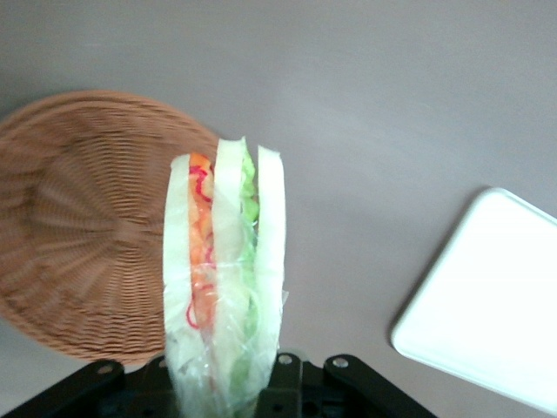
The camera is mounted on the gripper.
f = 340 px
The camera is separated from point column 147, row 158 by fourteen inches.
In the depth comparison of point column 389, row 274 and point column 202, row 341, the closer one is point column 202, row 341.
From where the picture was taken, point column 261, row 171 is about five inches away.
With point column 189, row 170 set to zero depth, point column 379, row 173 sits at eleven inches.
